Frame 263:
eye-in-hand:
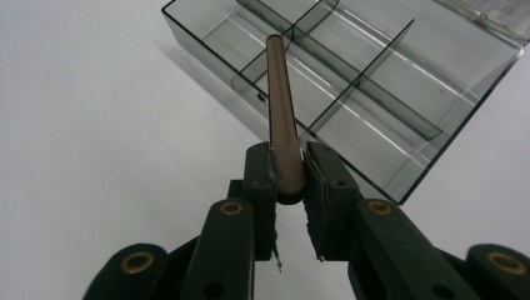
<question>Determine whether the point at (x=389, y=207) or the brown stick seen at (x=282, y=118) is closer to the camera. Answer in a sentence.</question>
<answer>The nearer one is the point at (x=389, y=207).</answer>
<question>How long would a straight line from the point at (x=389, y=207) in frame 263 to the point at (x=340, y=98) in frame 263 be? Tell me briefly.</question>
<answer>approx 4.8 inches</answer>
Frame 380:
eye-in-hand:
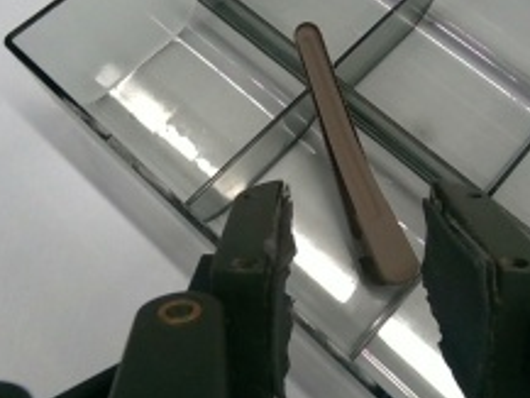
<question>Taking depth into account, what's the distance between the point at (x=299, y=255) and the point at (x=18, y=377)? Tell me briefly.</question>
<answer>Best guess: 3.5 inches.</answer>
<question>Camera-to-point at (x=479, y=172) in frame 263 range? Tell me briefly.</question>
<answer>Maybe 7.0 inches.</answer>
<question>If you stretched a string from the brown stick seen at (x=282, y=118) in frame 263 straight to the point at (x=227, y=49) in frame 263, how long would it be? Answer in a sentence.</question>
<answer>My estimate is 4.9 inches.</answer>
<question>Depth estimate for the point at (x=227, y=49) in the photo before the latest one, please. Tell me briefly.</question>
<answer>Maybe 8.3 inches.</answer>
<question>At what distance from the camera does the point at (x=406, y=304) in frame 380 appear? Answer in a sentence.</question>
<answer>I'd estimate 6.2 inches.</answer>
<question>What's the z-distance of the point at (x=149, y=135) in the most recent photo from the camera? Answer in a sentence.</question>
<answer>Its depth is about 7.1 inches.</answer>
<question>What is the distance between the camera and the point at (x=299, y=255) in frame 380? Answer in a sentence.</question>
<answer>I'd say 6.5 inches.</answer>
